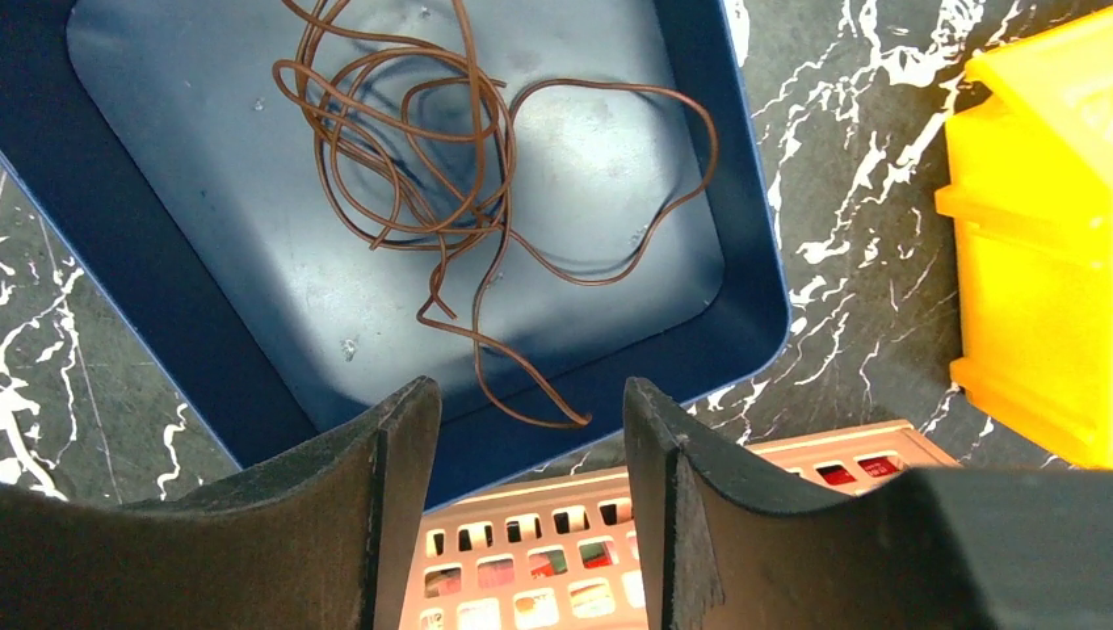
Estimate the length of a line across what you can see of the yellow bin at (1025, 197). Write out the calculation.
Physical size ~ 16.0 cm
Opposite edges: (1024, 41), (1024, 435)
Apparent size = 435 - 41 = 394 px
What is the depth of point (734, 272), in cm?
22.8
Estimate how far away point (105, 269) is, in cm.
15.1
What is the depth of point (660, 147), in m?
0.215
